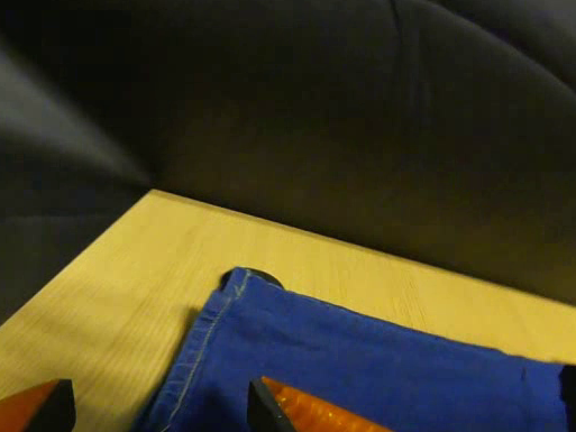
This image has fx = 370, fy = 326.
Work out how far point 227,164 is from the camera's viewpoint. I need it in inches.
roughly 13.0 inches
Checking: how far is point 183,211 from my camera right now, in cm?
roughly 34.6 centimeters
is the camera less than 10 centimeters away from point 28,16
nope
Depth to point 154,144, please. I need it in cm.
roughly 31.7 centimeters
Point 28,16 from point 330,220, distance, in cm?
roughly 37.2 centimeters
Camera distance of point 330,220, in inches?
roughly 14.6 inches
